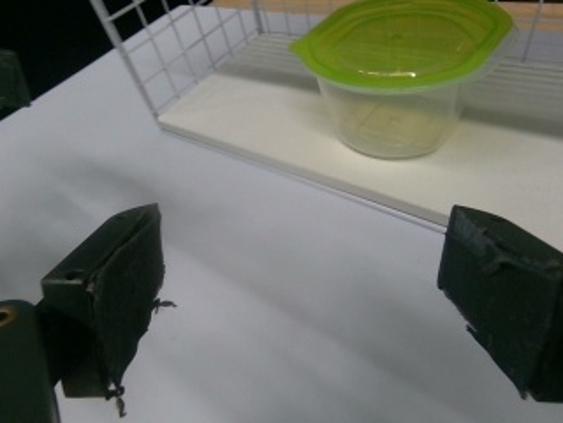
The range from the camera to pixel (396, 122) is 20.6cm.
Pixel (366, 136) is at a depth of 22.4cm.
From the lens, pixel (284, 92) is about 30.9cm away.
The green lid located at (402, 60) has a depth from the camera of 19.7cm.
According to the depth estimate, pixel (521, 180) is 20.8cm from the camera.
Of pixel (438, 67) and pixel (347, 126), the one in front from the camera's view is pixel (438, 67).
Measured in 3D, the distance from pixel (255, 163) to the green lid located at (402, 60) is 12.0cm.
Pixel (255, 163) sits 27.6cm from the camera.
